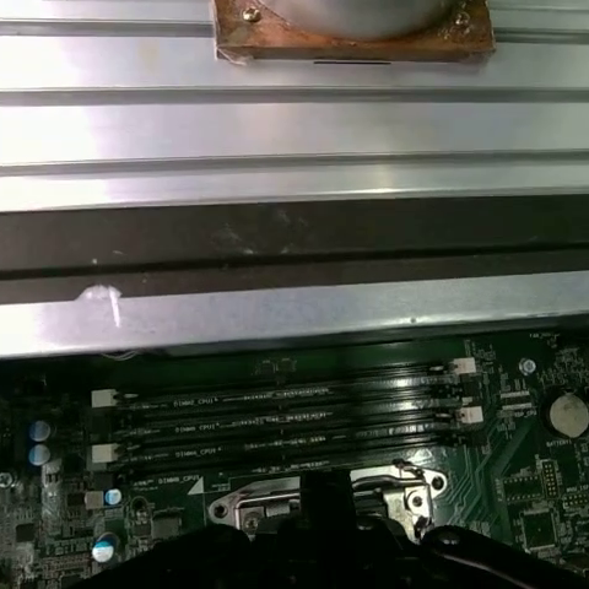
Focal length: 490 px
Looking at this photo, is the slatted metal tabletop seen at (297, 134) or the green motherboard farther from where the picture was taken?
The slatted metal tabletop, it's more distant.
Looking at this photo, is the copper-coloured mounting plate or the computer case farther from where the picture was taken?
The copper-coloured mounting plate, it's more distant.
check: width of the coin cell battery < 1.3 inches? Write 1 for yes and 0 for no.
1
